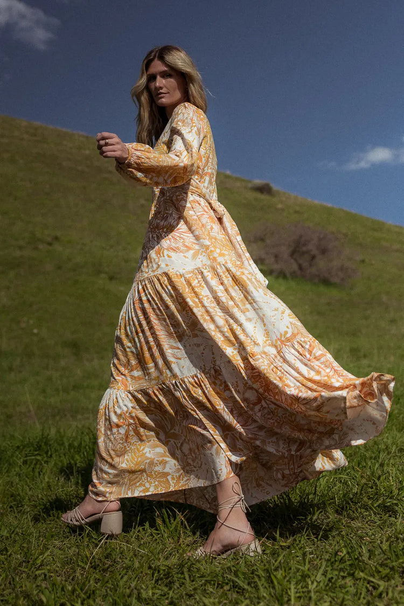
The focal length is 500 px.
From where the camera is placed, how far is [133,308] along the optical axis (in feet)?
8.16

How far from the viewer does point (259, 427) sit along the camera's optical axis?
2293 mm

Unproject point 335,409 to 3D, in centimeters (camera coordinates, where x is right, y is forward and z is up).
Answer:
(54, 202, -43)

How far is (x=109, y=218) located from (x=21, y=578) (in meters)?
18.8

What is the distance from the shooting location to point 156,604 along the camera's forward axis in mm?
1801

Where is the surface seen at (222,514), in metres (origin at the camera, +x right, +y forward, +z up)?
(0.09, 2.23, -0.95)

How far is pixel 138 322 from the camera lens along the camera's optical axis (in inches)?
96.4

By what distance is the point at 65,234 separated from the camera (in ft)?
57.1

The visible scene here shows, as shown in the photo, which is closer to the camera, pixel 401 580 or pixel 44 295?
pixel 401 580

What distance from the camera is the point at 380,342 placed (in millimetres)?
10398

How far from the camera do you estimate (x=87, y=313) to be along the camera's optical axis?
1216 cm

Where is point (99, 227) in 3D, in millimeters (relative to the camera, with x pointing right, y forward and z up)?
(-3929, 19031, 2888)

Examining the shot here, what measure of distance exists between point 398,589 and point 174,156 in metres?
1.94

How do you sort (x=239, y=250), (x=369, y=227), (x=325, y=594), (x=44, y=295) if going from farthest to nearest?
(x=369, y=227) → (x=44, y=295) → (x=239, y=250) → (x=325, y=594)

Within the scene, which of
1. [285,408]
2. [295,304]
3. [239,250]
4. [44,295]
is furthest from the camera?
[295,304]

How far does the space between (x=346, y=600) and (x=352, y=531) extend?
0.58 m

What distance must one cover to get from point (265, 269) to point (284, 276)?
0.76 meters

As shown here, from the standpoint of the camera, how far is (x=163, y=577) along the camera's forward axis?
199 centimetres

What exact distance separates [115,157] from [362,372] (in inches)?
198

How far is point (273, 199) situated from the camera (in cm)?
2981

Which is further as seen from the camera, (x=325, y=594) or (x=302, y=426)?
(x=302, y=426)

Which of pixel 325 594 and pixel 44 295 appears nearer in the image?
pixel 325 594

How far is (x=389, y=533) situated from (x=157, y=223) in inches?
70.9
